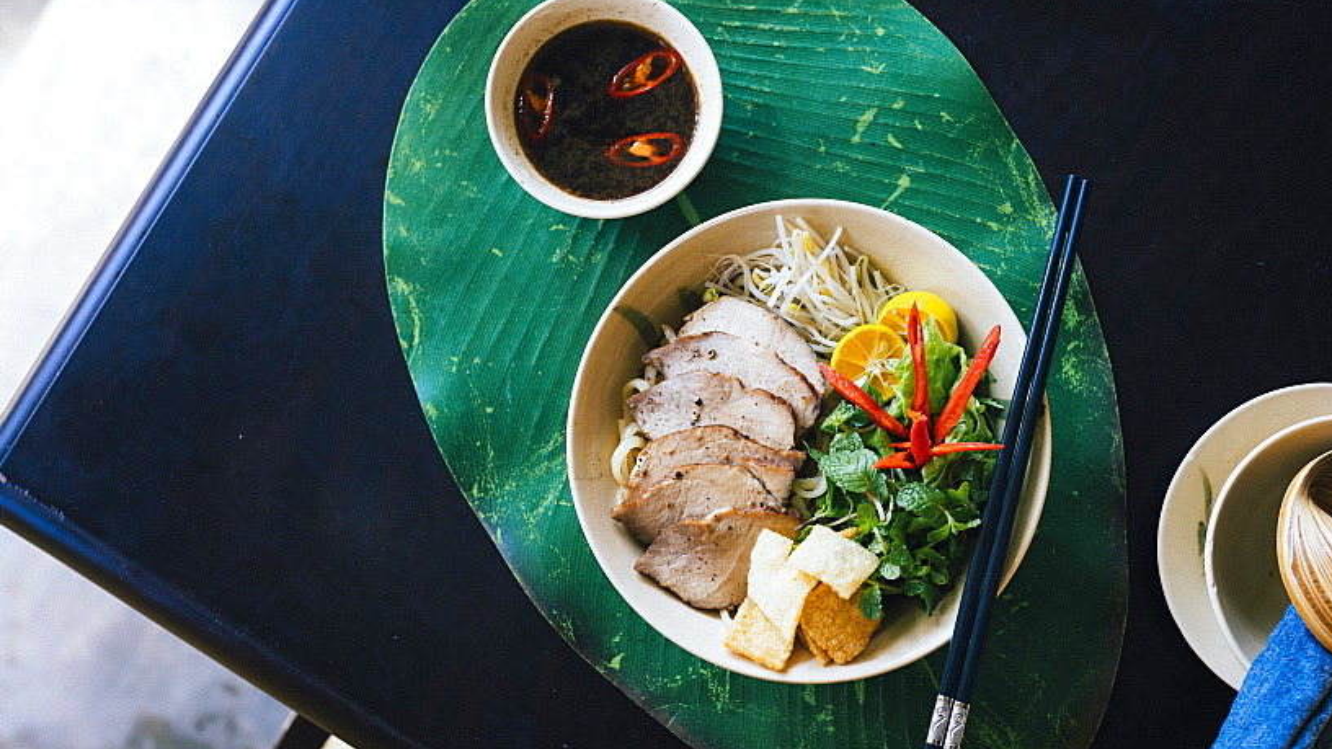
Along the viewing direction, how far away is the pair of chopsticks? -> It's about 19.1 inches away.
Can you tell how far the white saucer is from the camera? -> Maybe 20.8 inches.
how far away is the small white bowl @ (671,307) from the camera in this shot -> 21.0 inches.
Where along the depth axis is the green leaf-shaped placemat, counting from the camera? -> Its depth is about 22.2 inches.
